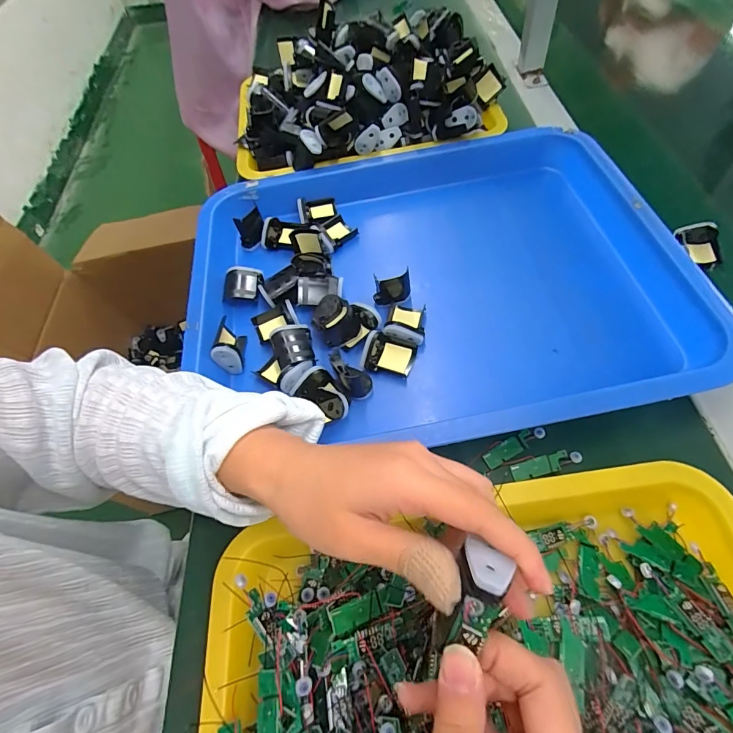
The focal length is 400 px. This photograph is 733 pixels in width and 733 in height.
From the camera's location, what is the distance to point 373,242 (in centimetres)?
45.9

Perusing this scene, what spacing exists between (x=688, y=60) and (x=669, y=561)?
2.148 m

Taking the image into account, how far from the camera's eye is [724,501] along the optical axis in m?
0.237

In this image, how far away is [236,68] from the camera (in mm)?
925

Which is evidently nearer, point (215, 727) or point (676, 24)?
point (215, 727)

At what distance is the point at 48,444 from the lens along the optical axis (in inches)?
10.45

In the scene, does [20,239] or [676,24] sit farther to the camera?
[676,24]

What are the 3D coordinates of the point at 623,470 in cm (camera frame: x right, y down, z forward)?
(17.1, 6.9, 26.0)

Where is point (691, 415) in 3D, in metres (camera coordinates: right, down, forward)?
(0.254, 0.038, 0.301)

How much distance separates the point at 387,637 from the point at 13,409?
0.253m

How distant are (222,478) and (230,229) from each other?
31.5cm

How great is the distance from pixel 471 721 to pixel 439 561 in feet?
0.167

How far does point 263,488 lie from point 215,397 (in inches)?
2.77

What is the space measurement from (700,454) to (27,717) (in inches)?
16.51

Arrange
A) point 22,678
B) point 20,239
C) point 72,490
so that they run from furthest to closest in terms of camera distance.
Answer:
point 20,239, point 72,490, point 22,678

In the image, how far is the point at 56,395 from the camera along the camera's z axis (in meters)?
0.264

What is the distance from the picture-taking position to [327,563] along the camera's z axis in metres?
0.277

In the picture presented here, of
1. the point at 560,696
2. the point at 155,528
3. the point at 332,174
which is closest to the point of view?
the point at 560,696

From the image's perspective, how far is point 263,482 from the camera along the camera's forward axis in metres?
0.209

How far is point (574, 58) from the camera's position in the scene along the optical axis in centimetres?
122.7

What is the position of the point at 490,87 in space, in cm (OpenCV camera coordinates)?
(15.2, -34.0, 47.4)

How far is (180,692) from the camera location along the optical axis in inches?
10.31

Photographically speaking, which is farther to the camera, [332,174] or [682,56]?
[682,56]
